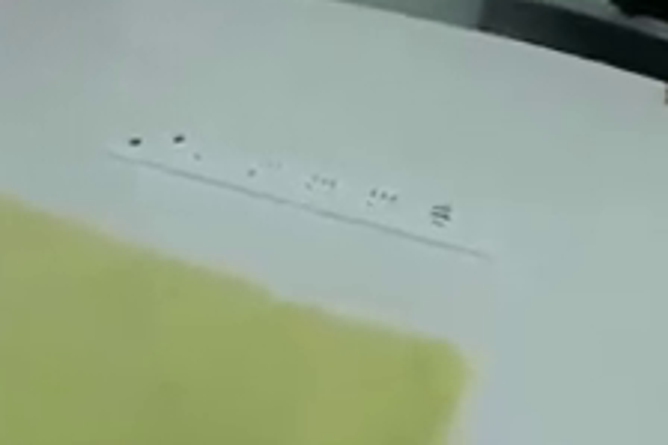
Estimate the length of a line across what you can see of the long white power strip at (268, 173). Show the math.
Physical span ≈ 26.0 cm
Opposite edges: (126, 136), (475, 228)
Span in the image = √((475 - 126)² + (228 - 136)²) = 361 px
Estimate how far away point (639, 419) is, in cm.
26.3
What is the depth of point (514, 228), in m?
0.410
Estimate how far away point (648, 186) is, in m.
0.502
